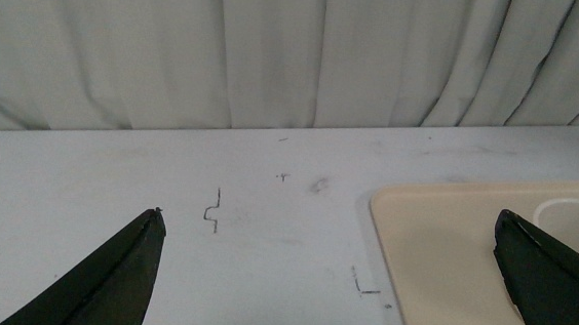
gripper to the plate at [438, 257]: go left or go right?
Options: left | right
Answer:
right
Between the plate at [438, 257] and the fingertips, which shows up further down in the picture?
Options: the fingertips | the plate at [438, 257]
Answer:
the plate at [438, 257]
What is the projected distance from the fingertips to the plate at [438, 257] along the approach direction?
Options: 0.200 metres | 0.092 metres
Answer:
0.200 metres
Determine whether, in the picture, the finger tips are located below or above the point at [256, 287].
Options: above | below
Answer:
above
